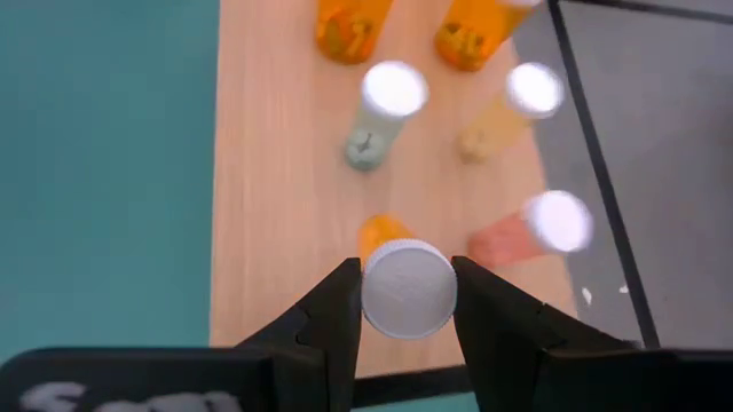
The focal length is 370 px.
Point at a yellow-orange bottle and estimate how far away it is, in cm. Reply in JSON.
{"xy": [349, 23], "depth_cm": 20.1}
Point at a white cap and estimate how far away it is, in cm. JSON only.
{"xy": [410, 284], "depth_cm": 10.2}
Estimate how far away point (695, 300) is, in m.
1.362
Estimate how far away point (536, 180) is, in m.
0.233
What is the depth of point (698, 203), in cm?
150.5
